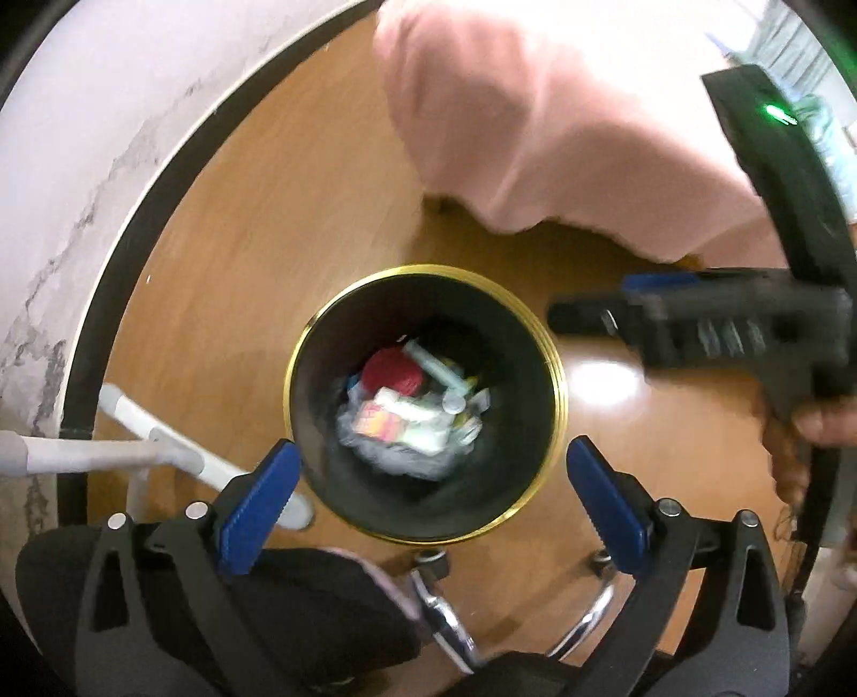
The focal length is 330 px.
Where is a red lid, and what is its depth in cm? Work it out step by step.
Pixel: (391, 370)
Edge pixels: (361, 371), (422, 370)
Apparent size = sqrt((422 - 361)^2 + (371 - 370)^2) = 61 px
Actual size: about 8.0 cm
Depth = focal length * actual size / apparent size = 330 * 8.0 / 61 = 43.3 cm
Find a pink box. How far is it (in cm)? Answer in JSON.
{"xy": [377, 423], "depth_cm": 40.1}
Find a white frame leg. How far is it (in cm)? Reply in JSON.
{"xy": [160, 445], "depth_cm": 38.7}
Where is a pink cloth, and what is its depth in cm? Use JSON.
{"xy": [535, 118], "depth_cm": 24.1}
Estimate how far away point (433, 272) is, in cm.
31.7
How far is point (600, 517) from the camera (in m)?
0.08
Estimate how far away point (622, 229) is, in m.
0.33
